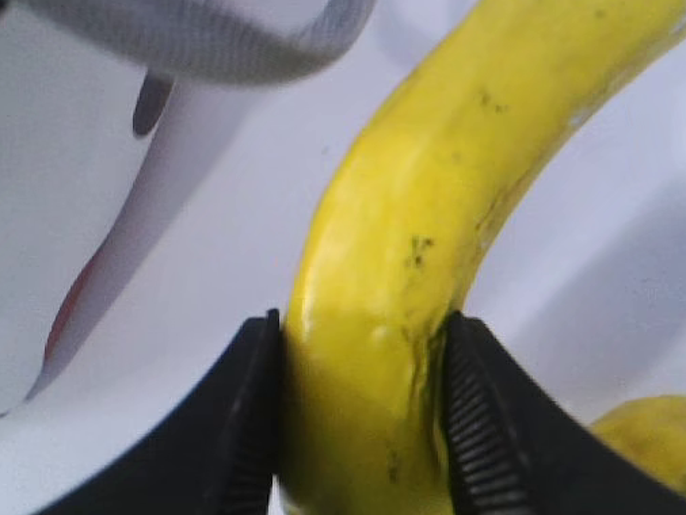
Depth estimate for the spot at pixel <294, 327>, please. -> 4.3 inches
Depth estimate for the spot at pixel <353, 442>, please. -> 4.2 inches
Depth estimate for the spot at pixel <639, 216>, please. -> 11.4 inches
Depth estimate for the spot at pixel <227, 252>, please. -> 10.5 inches
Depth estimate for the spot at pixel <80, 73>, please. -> 6.6 inches
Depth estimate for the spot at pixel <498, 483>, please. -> 3.2 inches
